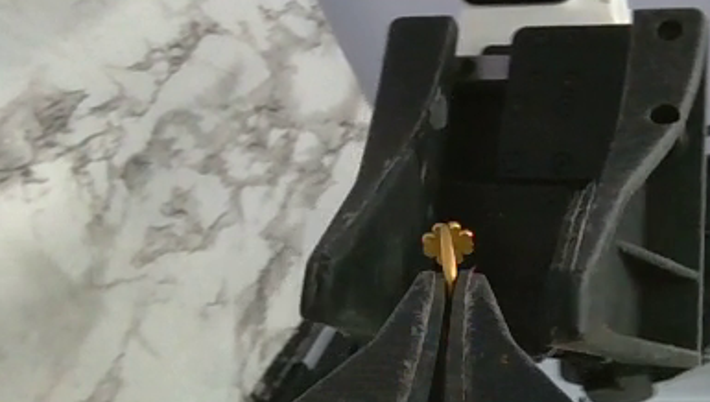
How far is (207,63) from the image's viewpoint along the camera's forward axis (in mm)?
574

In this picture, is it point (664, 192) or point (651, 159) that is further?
point (664, 192)

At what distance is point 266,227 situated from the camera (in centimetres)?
58.3

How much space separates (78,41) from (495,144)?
321 mm

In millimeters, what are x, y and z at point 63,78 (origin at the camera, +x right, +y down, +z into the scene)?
(-157, -68, 468)

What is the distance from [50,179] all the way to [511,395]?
0.399 m

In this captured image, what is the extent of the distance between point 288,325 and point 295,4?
27.8cm

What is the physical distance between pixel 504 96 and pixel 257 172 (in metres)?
0.364

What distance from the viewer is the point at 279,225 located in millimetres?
593

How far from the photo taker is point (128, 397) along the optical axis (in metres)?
0.450

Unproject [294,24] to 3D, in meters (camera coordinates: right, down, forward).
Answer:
(-0.048, -0.147, 0.682)

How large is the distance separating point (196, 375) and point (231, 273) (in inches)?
2.94

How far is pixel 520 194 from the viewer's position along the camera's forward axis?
0.757 ft

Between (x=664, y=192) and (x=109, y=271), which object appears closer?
(x=664, y=192)

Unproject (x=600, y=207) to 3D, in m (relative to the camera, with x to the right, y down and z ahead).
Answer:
(0.052, 0.001, 0.165)

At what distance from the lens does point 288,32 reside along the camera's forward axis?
0.671m

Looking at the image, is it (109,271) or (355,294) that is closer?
(355,294)

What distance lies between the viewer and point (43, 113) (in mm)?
452

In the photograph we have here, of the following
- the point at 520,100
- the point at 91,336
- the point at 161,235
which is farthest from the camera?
the point at 161,235

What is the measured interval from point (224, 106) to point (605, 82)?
1.267 feet

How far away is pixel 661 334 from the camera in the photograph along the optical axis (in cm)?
19.7

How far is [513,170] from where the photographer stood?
0.233 m

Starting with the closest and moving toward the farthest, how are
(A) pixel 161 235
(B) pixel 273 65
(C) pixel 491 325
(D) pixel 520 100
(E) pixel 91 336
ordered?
(C) pixel 491 325 < (D) pixel 520 100 < (E) pixel 91 336 < (A) pixel 161 235 < (B) pixel 273 65
